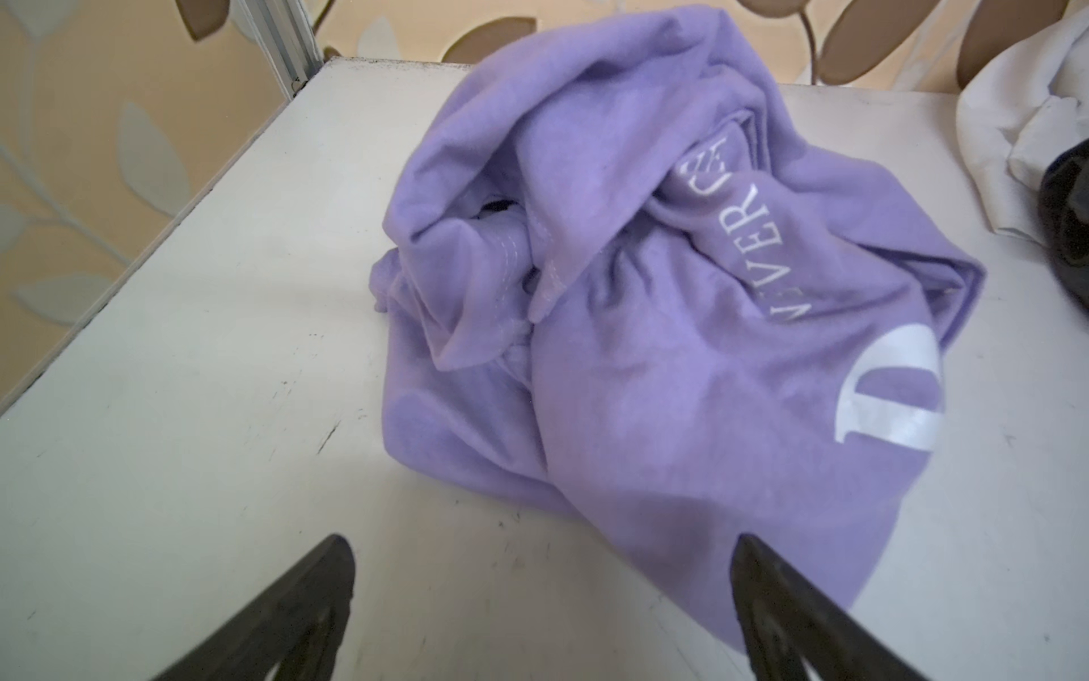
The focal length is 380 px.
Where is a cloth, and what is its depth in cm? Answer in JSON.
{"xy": [675, 299], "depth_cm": 12.2}
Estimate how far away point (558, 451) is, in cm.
12.5
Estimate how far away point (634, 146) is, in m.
0.11
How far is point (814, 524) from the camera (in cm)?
10.6
